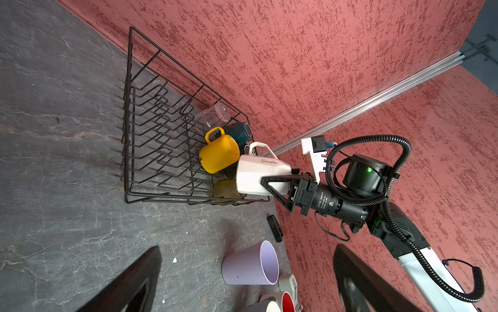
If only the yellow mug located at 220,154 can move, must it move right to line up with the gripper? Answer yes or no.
yes
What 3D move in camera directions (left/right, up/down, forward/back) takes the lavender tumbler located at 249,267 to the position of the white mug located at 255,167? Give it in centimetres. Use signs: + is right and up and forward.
(+1.0, +21.8, -3.5)
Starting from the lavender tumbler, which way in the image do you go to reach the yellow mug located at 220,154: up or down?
up
